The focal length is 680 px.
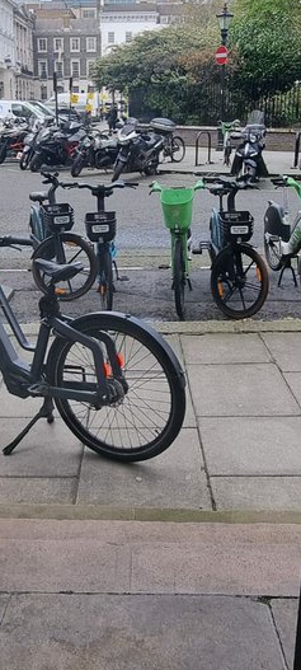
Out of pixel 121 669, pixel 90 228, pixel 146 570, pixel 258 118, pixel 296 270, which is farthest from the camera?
pixel 258 118

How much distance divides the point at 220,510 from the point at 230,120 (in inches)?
326

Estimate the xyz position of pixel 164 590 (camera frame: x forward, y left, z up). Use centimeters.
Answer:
(184, -3, -65)

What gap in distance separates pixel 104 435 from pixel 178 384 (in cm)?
52

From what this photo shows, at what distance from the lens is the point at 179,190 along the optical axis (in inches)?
189

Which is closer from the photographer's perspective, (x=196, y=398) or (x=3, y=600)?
(x=3, y=600)

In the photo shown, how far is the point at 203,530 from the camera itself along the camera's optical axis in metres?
2.20

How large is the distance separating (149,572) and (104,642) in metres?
0.29

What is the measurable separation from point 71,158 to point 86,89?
4826 millimetres

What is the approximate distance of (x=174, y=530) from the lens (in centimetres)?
219

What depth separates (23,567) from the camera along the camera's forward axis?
1.93 m

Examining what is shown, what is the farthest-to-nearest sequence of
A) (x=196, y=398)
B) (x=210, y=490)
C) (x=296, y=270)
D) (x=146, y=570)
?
(x=296, y=270)
(x=196, y=398)
(x=210, y=490)
(x=146, y=570)

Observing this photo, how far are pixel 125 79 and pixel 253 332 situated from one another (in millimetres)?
9174

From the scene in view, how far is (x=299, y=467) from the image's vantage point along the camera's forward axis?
9.32 ft

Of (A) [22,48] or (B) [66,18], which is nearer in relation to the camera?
(A) [22,48]

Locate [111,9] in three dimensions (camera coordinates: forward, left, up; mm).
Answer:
(4591, 278, 2299)

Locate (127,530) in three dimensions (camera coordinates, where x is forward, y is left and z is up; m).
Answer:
(2.19, 0.08, -0.60)

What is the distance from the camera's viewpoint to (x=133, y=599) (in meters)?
1.80

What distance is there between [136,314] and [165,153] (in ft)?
24.6

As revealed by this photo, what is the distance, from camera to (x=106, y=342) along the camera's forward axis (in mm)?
2749

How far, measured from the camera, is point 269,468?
111 inches

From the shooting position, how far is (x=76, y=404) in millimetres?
3344

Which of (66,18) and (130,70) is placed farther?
(130,70)
